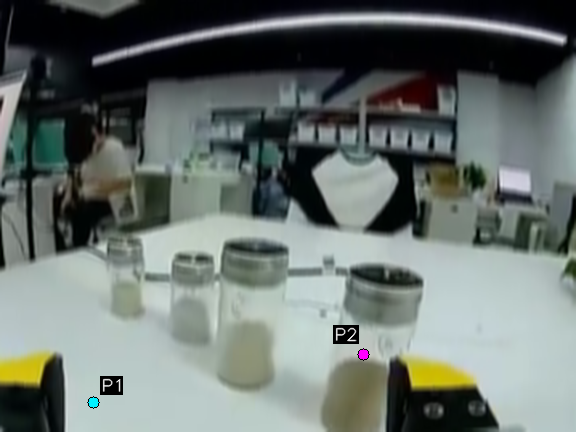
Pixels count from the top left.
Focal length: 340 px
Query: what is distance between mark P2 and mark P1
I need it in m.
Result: 0.21
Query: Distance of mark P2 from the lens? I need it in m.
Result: 0.20
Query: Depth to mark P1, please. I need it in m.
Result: 0.20
